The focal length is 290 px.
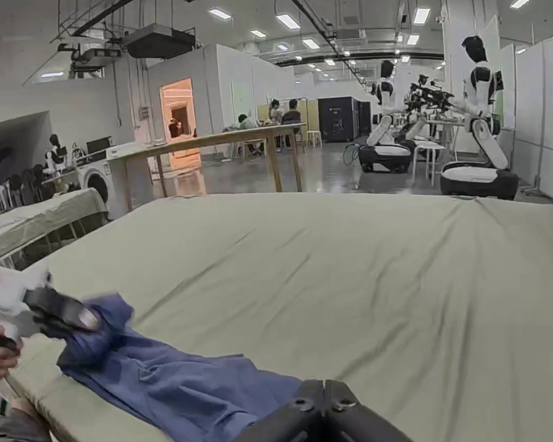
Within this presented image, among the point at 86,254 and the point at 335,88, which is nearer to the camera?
the point at 86,254

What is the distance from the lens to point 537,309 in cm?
34.2

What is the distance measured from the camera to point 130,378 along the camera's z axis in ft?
1.11

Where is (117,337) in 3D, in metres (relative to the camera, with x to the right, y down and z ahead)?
(-0.262, 0.174, 0.404)

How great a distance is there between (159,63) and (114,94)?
4.847 ft

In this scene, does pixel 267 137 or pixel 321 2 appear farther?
pixel 321 2

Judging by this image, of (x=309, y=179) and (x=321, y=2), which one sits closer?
(x=309, y=179)

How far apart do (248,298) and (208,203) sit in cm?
86.7

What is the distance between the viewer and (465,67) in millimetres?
4375

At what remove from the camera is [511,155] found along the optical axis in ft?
10.02

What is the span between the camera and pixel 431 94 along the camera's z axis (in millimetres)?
2008

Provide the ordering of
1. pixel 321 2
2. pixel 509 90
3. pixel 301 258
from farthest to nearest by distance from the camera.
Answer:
pixel 321 2, pixel 509 90, pixel 301 258

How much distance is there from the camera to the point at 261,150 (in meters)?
7.18

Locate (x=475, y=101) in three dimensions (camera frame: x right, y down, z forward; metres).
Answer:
(1.559, -1.050, 1.900)

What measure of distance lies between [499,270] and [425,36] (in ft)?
29.32

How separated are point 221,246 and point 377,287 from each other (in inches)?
17.43

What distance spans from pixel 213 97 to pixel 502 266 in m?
7.63

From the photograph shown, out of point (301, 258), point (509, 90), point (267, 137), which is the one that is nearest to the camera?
point (301, 258)

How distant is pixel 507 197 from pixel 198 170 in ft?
19.98

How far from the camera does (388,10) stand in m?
6.82

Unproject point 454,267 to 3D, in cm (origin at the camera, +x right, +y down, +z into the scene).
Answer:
(36.5, 8.9, 51.9)

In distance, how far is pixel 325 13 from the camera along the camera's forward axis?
303.31 inches

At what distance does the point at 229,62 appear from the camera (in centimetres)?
708.2
